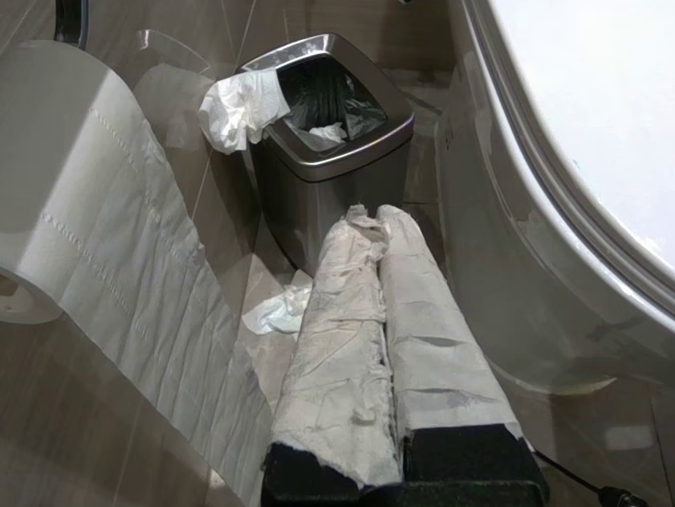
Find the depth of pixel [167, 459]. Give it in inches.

21.0 in.

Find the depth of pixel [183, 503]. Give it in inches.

23.1 in.

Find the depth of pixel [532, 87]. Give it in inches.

17.1 in.

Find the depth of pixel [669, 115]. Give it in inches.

16.0 in.

